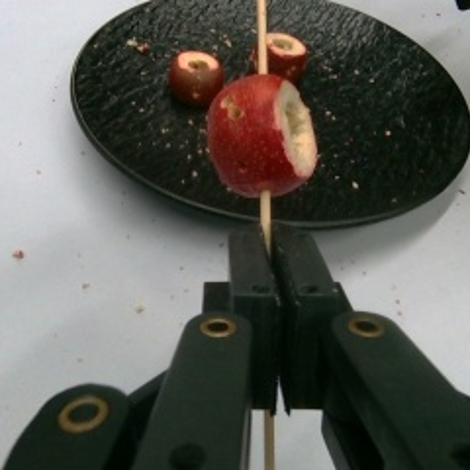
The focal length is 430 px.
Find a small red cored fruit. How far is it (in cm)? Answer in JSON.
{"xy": [259, 122], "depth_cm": 8.4}
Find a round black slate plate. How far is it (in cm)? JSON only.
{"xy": [380, 93], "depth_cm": 24.6}
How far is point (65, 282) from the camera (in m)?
0.167
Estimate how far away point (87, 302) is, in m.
0.163
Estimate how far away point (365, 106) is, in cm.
23.9
